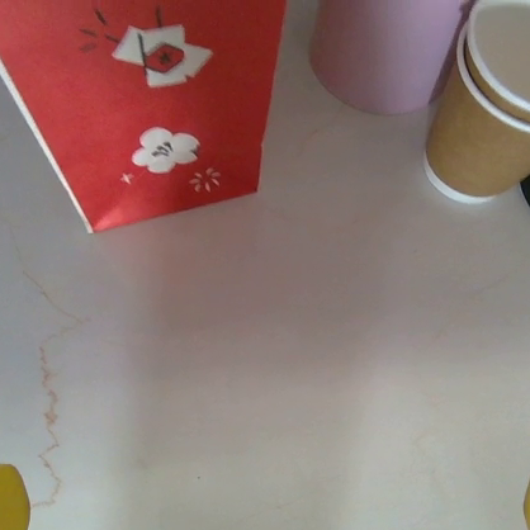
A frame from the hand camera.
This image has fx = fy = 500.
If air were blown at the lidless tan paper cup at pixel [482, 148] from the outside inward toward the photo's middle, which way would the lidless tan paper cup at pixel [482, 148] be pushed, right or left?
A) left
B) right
A
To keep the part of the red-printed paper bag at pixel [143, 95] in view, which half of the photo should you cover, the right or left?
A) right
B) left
A
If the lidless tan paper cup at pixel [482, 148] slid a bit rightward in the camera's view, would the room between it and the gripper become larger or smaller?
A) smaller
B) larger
B
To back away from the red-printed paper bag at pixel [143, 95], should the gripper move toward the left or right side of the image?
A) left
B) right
B
